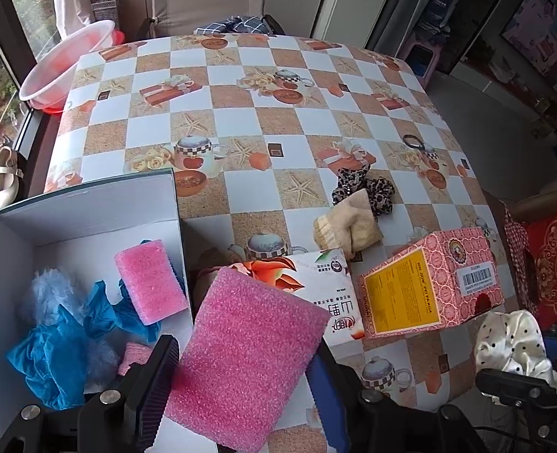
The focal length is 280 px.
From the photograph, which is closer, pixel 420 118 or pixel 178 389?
pixel 178 389

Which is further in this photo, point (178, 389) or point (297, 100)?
point (297, 100)

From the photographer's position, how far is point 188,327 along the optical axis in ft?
0.877

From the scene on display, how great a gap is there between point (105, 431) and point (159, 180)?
8.95 inches

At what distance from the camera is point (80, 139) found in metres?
0.338

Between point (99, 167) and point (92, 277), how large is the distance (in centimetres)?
15.7

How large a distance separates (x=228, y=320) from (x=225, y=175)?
28.4 centimetres

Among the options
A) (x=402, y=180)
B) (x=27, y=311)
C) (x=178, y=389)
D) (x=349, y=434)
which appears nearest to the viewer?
(x=349, y=434)

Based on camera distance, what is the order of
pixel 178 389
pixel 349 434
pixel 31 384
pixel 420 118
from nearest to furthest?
pixel 349 434
pixel 178 389
pixel 31 384
pixel 420 118

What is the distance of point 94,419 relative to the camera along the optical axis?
5.0cm

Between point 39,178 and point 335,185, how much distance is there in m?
1.008

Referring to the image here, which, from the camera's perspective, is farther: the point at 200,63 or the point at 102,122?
the point at 200,63

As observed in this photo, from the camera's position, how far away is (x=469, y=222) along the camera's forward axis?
1.440 feet

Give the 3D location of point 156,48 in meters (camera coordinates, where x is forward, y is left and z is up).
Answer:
(0.449, 0.223, 0.367)

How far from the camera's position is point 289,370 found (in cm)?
9.4

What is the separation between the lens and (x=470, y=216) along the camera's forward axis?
1.467ft

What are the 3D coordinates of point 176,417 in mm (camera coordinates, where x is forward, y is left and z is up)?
(87, 39, -74)

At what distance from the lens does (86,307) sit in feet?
0.722

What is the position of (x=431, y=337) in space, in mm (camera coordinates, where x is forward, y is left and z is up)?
(327, -215, -140)

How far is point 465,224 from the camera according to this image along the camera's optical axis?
0.434 meters

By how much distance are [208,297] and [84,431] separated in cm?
6.4

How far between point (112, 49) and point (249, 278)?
1.984 ft

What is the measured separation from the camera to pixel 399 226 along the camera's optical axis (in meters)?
0.389
